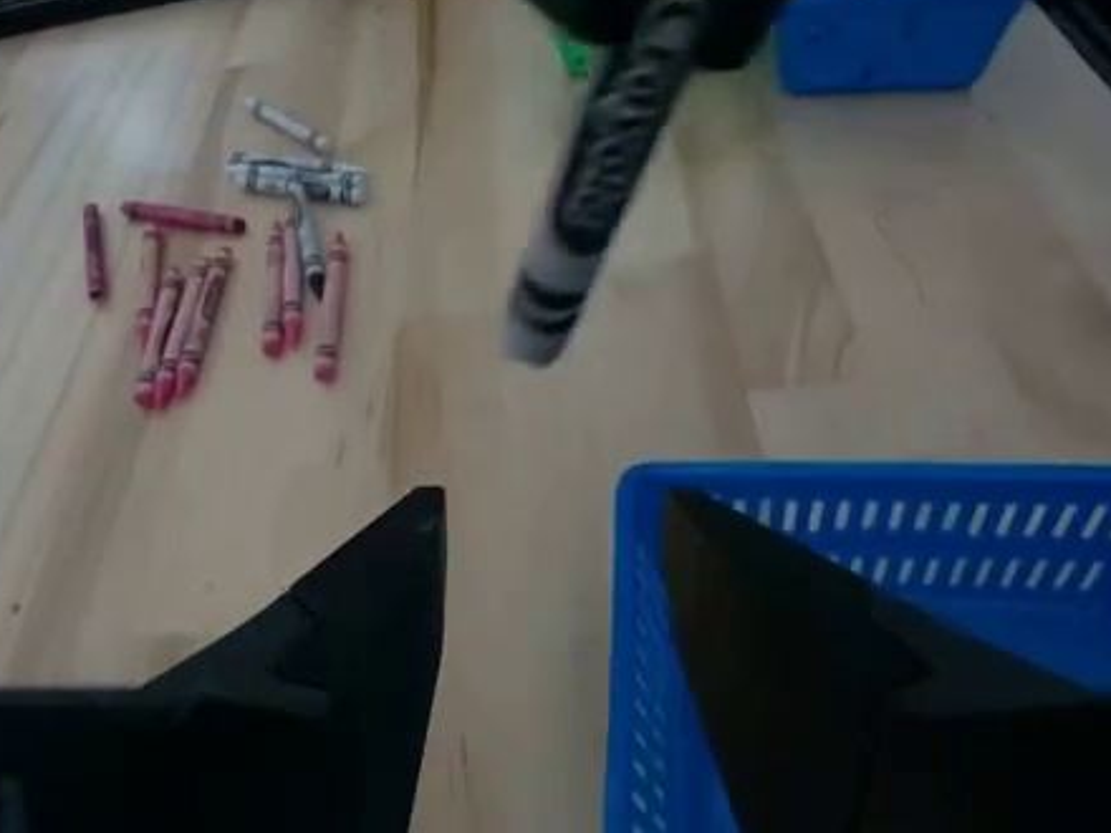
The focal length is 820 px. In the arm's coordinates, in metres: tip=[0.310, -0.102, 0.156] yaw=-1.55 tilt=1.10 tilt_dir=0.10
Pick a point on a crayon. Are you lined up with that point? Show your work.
Crayon: at (582, 188)
Going straight down, the gripper lands at: (609, 776)
Error right in the image ~ 0.006 m (as if seen from straight overhead; perspective puts the point's pixel left of the landing spot)
Error up in the image ~ 0.007 m
Image right, in the arm's axes = (cos(yaw), sin(yaw)) = (cos(-1.55), sin(-1.55)) = (0.021, -1.000)
Image up, in the arm's axes = (-sin(yaw), cos(yaw)) = (1.000, 0.021)
Move = error right * image right + error up * image up = 0.006 * (0.021, -1.000) + 0.007 * (1.000, 0.021) = (0.007, -0.006) m
New position = tip + move = (0.310, -0.102) + (0.007, -0.006) = (0.317, -0.108) m
Distance to move = sqrt(0.007**2 + (-0.006)**2) = 0.009 m
Lined up (within 0.02 m)? 0.009 < 0.02, so yes
